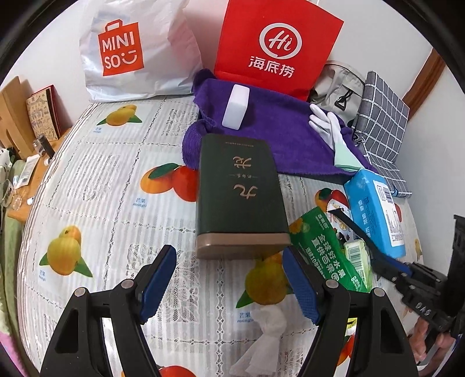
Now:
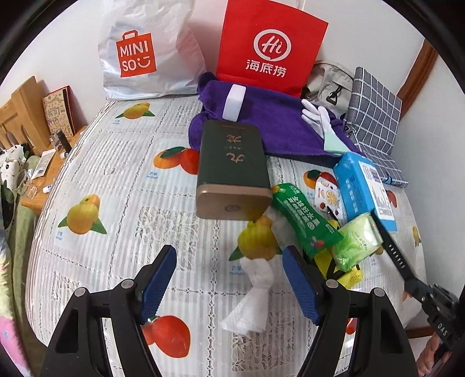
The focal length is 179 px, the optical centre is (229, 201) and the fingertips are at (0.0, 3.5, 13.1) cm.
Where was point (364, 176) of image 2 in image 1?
[378, 199]
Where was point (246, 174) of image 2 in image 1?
[259, 215]
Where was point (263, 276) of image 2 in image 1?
[275, 325]
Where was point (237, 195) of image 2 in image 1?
[250, 245]
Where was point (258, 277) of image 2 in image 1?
[270, 326]
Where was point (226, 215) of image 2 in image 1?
[231, 255]
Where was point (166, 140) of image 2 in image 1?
[155, 154]
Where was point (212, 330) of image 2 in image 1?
[221, 375]
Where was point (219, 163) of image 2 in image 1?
[225, 199]
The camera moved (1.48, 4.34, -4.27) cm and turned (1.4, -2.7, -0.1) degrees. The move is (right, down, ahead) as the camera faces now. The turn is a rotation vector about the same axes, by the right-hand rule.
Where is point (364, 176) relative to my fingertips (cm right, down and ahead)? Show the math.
In image 1: (378, 199)
Lens distortion: too large to triangulate
Depth by eye ≈ 23.9 cm
Right of the camera ≈ 22.8 cm
Down from the camera ≈ -4.2 cm
Offset = (right, down, depth) − fingertips = (22.8, -4.2, 23.9) − (0.0, 3.5, 13.1) = (22.8, -7.7, 10.8) cm
Would closing now pinch that exact spot? no
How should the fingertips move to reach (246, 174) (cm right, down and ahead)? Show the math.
In image 1: (259, 215)
Lens distortion: small
With the camera's turn undone = (259, 215) rotated by (-1.4, 2.7, 0.1) degrees = (268, 220)
Shift in y = 220 − 174 = 46 px
Pixels from centre = 220 − 201 = 19 px
Depth = (focal length × move down − pixels from centre × move ahead) ÷ shift = (179 × 4.34 − 19 × (-4.27)) ÷ 46 = (776.86 − (-81.13)) ÷ 46 = 857.99 ÷ 46 = 18.7 cm
Right of the camera = (x − centre x) × depth ÷ focal length = (246 − 229) × 18.7 ÷ 179 = 1.8 cm
Down from the camera = (y − centre y) × depth ÷ focal length = (174 − 201) × 18.7 ÷ 179 = -2.8 cm
Offset = (right, down, depth) − fingertips = (1.8, -2.8, 18.7) − (0.0, 3.5, 13.1) = (1.8, -6.3, 5.6) cm
Would closing now pinch that exact spot? no
